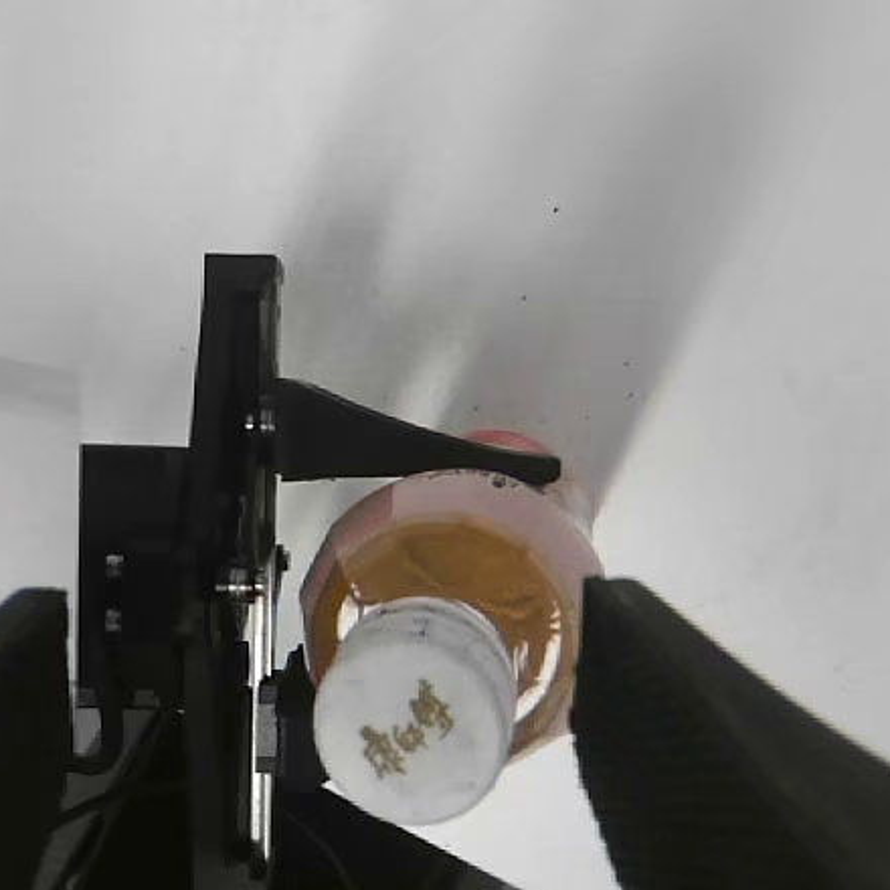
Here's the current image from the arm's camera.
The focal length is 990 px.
true width of the white cap - 0.028 meters.
point-to-point distance the white cap seen at 415,706–the bottle seen at 464,688 - 0.007 meters.
